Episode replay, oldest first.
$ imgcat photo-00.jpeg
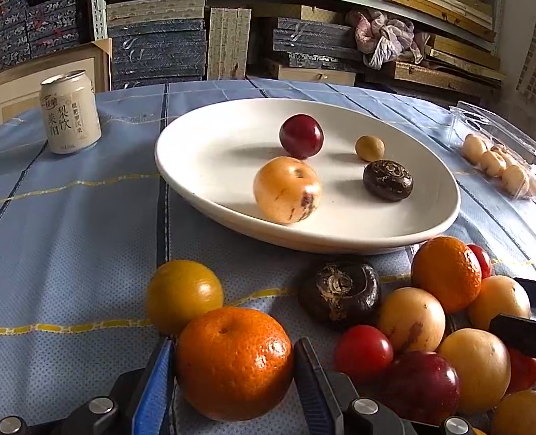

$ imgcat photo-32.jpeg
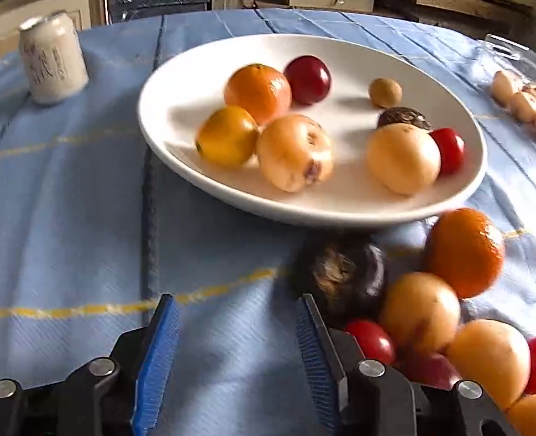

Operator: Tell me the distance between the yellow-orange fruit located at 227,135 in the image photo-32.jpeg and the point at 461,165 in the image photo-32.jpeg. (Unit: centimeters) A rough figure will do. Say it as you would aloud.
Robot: sixteen centimetres
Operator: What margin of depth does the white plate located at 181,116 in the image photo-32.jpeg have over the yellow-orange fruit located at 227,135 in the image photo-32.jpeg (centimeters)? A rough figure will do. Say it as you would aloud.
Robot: five centimetres
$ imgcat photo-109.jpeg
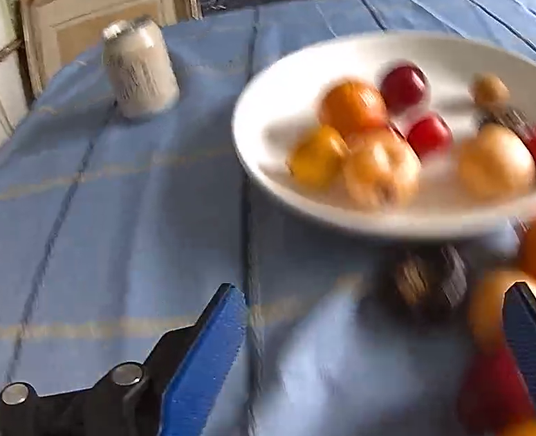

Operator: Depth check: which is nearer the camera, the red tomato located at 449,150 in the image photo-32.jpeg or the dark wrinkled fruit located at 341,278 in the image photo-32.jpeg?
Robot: the dark wrinkled fruit
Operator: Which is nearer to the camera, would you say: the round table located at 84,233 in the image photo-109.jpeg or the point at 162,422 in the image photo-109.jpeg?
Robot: the point at 162,422 in the image photo-109.jpeg
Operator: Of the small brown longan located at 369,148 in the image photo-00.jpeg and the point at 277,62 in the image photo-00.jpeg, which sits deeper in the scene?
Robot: the point at 277,62 in the image photo-00.jpeg
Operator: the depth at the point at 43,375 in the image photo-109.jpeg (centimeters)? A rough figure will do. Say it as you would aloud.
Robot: twenty-three centimetres
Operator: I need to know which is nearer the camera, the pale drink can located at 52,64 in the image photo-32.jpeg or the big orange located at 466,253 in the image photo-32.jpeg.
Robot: the big orange
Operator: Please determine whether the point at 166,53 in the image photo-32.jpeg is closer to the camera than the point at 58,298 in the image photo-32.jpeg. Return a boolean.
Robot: false
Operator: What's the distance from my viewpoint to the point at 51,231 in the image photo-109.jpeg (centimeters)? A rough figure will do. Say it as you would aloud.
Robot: thirty-two centimetres
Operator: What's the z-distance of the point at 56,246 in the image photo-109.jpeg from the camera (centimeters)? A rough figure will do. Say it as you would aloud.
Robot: thirty centimetres
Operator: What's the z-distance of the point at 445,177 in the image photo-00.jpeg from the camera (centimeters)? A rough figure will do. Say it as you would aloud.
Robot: twenty-six centimetres
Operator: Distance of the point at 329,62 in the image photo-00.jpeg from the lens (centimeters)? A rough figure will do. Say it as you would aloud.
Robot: one hundred twenty-six centimetres
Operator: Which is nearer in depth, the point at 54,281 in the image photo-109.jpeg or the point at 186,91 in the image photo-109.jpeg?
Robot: the point at 54,281 in the image photo-109.jpeg
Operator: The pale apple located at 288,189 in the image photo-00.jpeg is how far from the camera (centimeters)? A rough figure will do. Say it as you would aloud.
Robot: nineteen centimetres
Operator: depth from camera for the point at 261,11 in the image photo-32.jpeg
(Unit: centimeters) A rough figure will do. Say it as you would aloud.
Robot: fifty-three centimetres
